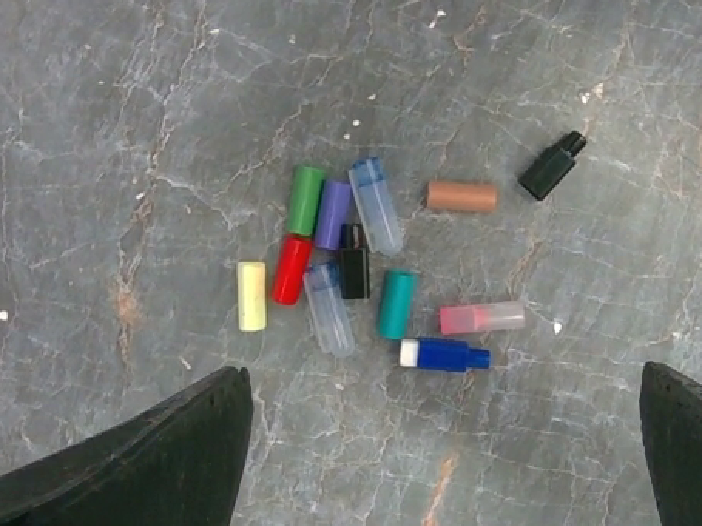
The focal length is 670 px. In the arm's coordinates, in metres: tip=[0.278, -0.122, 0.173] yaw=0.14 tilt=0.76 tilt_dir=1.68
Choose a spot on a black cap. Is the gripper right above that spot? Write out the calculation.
Black cap: pixel (553, 165)
Going straight down, the gripper lands at: (437, 291)
Gap right in the image ≈ 0.053 m
Gap up in the image ≈ 0.057 m
Image right, in the arm's axes = (cos(yaw), sin(yaw)) = (cos(0.14), sin(0.14)) = (0.990, 0.140)
Image up, in the arm's axes = (-sin(yaw), cos(yaw)) = (-0.140, 0.990)
Move = gap right × image right + gap up × image up = 0.053 × (0.990, 0.140) + 0.057 × (-0.140, 0.990) = (0.044, 0.064) m
Target = tip + move = (0.278, -0.122) + (0.044, 0.064) = (0.322, -0.058) m
Distance to move = √(0.044² + 0.064²) = 0.078 m
Lined up (within 0.02 m)? 0.078 ≥ 0.02, so no
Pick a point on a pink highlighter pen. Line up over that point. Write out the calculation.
Pink highlighter pen: pixel (488, 316)
Going straight down, the gripper lands at: (437, 291)
Gap right in the image ≈ 0.023 m
Gap up in the image ≈ -0.011 m
Image right, in the arm's axes = (cos(yaw), sin(yaw)) = (cos(0.14), sin(0.14)) = (0.990, 0.140)
Image up, in the arm's axes = (-sin(yaw), cos(yaw)) = (-0.140, 0.990)
Move = gap right × image right + gap up × image up = 0.023 × (0.990, 0.140) + (-0.011) × (-0.140, 0.990) = (0.024, -0.008) m
Target = tip + move = (0.278, -0.122) + (0.024, -0.008) = (0.302, -0.130) m
Distance to move = √(0.024² + (-0.008)²) = 0.025 m
Lined up before the move (within 0.02 m)? 0.025 ≥ 0.02, so no
